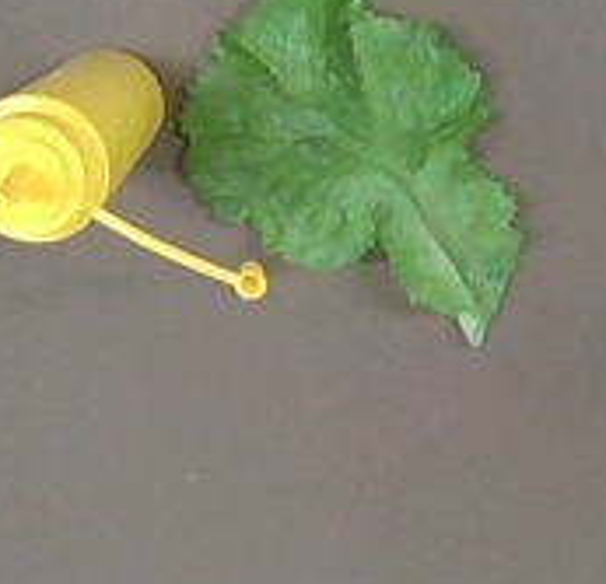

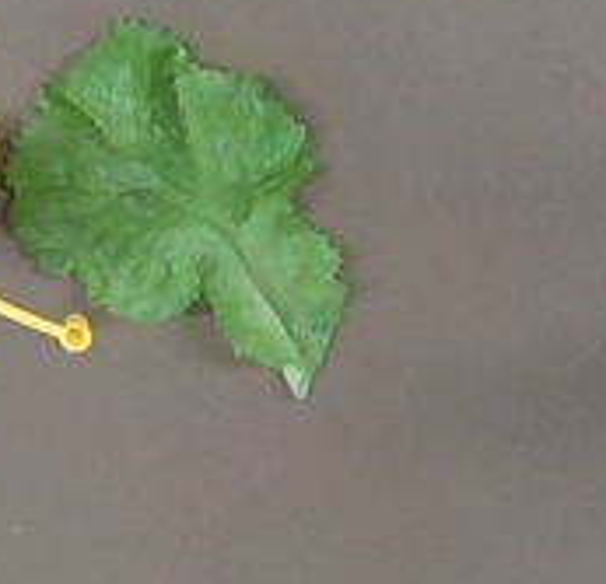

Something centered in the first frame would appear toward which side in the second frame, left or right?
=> left
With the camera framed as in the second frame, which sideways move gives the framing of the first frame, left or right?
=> left
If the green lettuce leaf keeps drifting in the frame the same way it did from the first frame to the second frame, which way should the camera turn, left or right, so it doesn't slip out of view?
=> left
